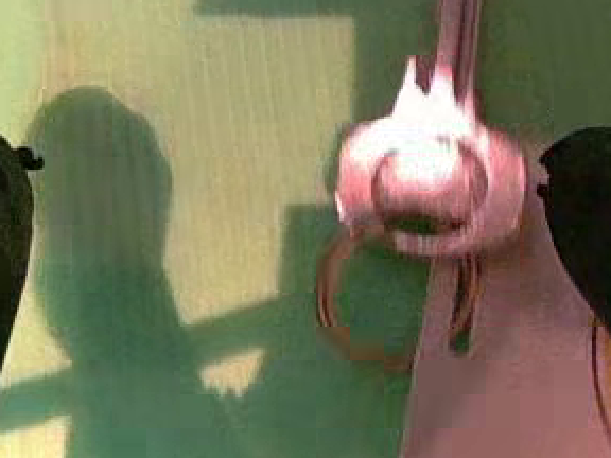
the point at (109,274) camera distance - 4.9 in
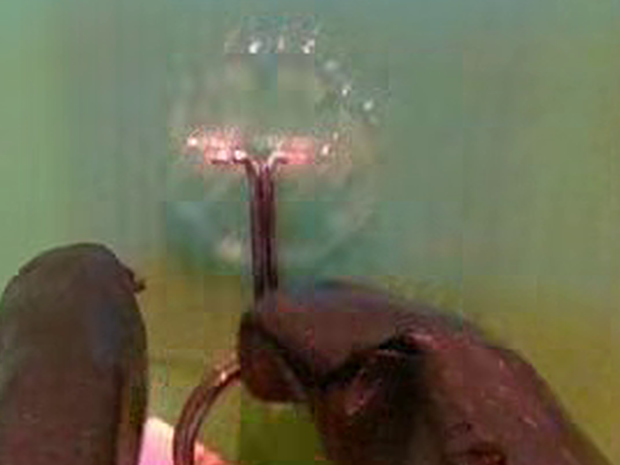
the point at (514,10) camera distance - 4.0 in
